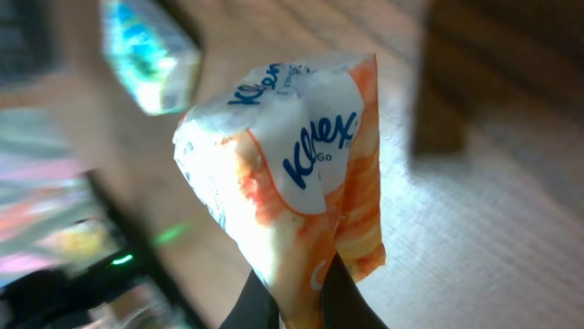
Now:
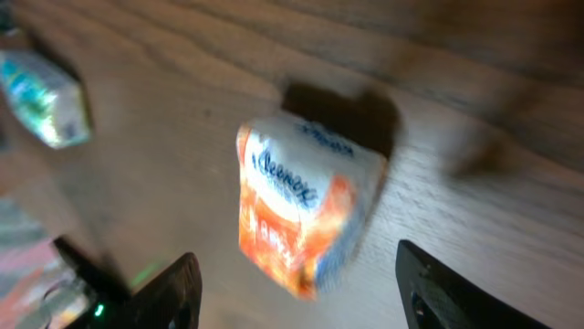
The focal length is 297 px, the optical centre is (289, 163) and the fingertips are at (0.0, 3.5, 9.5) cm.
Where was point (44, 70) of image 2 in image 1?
[164, 27]
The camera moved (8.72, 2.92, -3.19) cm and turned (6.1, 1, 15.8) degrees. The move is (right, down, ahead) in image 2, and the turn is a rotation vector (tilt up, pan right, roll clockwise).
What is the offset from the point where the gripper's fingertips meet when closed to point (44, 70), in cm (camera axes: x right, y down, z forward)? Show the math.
Same point in image 1: (164, 27)
Lens distortion: small
Corrected for the turn = (164, 27) rotated by (-6.1, -1, -15.8) degrees = (135, 100)
Disparity in x = 135 - 44 = 91 px
Pixels from centre = 135 - 289 = -154 px
Depth = (focal length * move right - pixels from centre * move ahead) / disparity = (297 * 8.72 - (-154) * (-3.19)) / 91 = (2589.84 - 491.26) / 91 = 2098.58 / 91 = 23.1 cm
Right of the camera ~ -19.3 cm
Down from the camera ~ -7.3 cm
From the fingertips = (right, down, depth) - fingertips = (-19.3, -7.3, 23.1) - (0.0, 3.5, 9.5) = (-19.3, -10.8, 13.6) cm
Between the fingers? no
